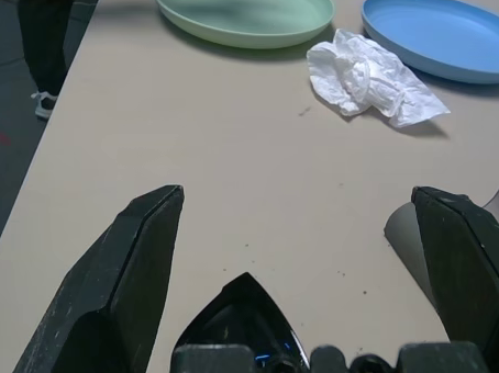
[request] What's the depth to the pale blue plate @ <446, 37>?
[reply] It's 0.484m away.
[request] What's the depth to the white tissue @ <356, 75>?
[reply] It's 0.340m away.
